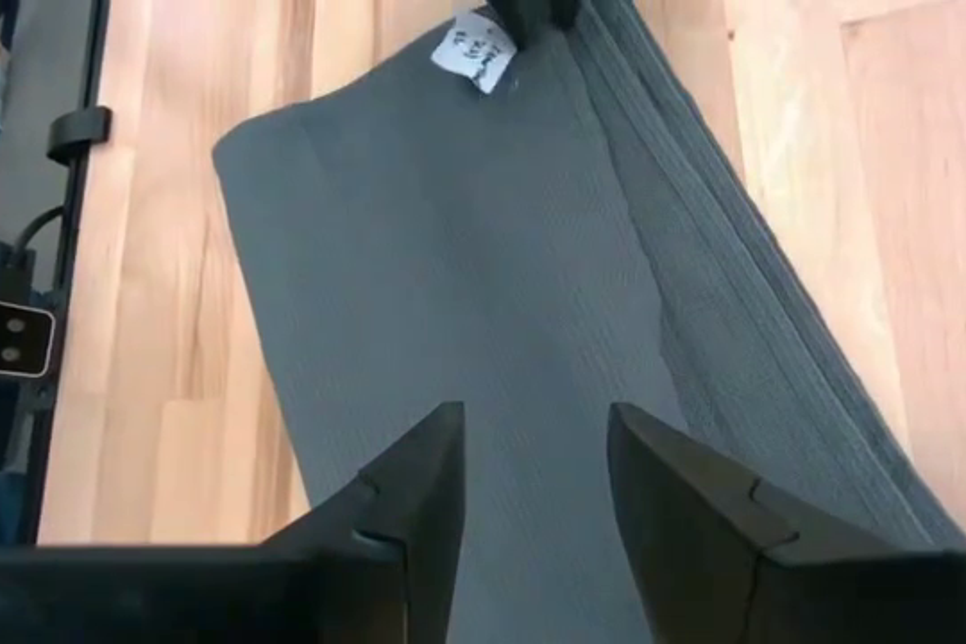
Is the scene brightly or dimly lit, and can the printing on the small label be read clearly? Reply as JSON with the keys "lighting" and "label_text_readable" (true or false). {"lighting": "bright", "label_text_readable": false}
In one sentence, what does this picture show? A robot gripper's view of a folded grey cloth with a white label lying on a light wooden surface, with dark equipment along the left edge.
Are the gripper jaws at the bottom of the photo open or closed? Open
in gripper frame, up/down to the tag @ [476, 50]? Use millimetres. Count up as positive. 84
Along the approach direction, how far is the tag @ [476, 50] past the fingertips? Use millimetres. 239
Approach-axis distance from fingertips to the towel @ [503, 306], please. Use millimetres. 172
